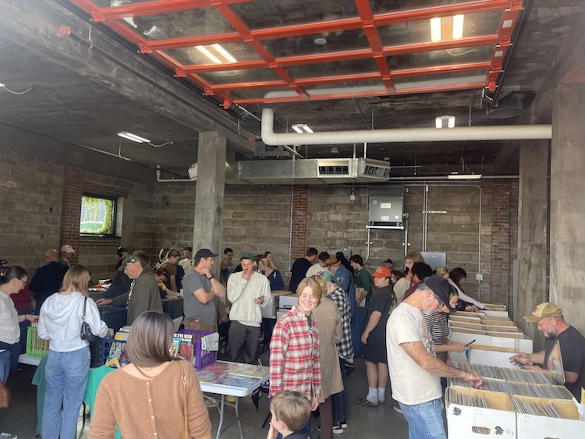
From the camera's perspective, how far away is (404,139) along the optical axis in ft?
18.7

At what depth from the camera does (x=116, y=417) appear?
1.76 meters

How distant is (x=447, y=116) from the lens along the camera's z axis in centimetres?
608

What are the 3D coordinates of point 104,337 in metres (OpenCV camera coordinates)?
(-1.55, 0.97, 3.64)

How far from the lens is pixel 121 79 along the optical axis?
15.8 feet

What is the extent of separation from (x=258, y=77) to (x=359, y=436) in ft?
12.7

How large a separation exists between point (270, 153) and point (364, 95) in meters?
3.91

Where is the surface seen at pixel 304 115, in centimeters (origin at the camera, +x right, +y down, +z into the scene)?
(20, -165, 706)

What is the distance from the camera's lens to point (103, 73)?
179 inches

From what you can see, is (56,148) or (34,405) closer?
(34,405)

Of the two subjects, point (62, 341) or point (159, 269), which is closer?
point (62, 341)

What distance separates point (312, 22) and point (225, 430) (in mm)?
3667

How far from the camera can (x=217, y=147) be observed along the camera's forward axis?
272 inches

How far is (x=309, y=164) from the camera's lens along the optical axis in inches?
346

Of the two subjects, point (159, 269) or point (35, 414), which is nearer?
point (35, 414)

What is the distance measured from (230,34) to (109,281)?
6.24 metres

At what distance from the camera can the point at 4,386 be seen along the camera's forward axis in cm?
333

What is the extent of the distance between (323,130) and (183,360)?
645cm

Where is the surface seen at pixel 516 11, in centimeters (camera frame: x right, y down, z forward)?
(166, -154, 329)

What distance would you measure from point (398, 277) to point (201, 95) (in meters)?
4.07

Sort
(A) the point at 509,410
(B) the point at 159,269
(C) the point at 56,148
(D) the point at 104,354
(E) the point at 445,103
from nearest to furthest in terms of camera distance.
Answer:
1. (A) the point at 509,410
2. (D) the point at 104,354
3. (E) the point at 445,103
4. (B) the point at 159,269
5. (C) the point at 56,148

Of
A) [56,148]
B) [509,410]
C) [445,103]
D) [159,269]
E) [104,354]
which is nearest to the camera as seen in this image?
[509,410]

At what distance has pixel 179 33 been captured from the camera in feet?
13.4
